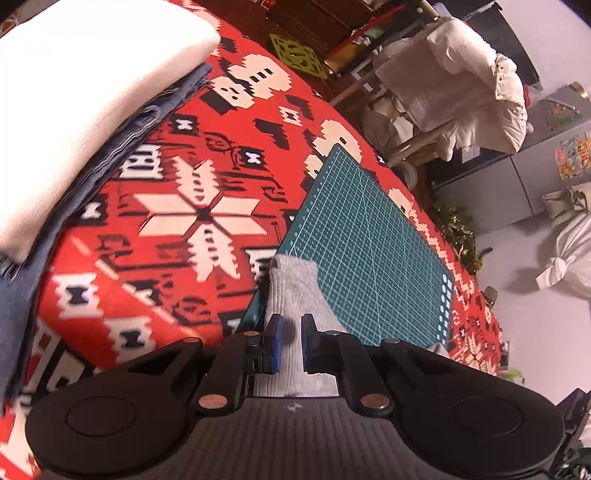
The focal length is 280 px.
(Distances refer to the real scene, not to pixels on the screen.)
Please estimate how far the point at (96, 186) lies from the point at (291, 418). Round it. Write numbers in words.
eighteen centimetres

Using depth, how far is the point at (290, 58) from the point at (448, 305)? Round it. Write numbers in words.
one hundred twenty-nine centimetres

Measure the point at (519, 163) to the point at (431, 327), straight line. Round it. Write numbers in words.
one hundred fifty-five centimetres

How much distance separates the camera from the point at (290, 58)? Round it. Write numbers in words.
one hundred eight centimetres

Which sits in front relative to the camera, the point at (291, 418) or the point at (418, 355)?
the point at (291, 418)

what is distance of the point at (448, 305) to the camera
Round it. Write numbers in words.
thirty-eight centimetres

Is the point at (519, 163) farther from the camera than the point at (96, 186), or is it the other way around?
the point at (519, 163)

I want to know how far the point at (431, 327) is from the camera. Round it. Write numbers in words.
thirty-three centimetres

